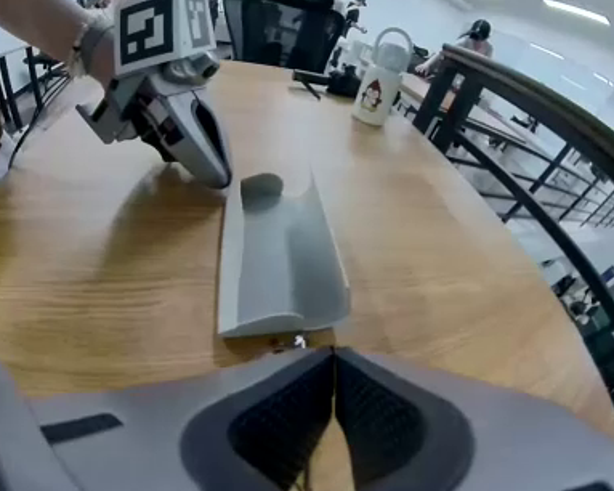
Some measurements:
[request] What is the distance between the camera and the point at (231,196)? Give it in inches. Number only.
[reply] 9.5
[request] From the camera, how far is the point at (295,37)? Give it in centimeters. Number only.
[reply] 98.0
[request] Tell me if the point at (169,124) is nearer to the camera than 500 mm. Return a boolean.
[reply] true
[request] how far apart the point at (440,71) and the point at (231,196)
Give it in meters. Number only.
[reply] 0.855
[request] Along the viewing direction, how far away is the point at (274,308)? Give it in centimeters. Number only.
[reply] 19.5
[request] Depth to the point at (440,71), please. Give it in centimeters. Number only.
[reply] 62.8
